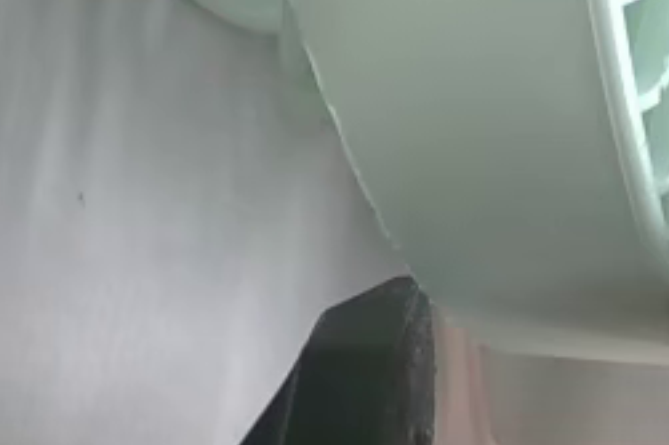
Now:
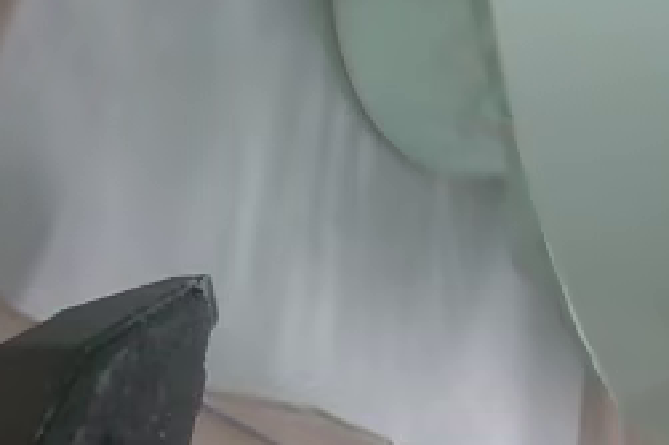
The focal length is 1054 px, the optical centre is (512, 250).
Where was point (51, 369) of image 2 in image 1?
on the gripper
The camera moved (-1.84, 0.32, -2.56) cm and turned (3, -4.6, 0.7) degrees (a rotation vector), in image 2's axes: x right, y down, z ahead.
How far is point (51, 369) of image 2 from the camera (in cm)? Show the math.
Match in image 1: it moves with the camera, so can't triangulate
Depth ≈ 7.3 cm
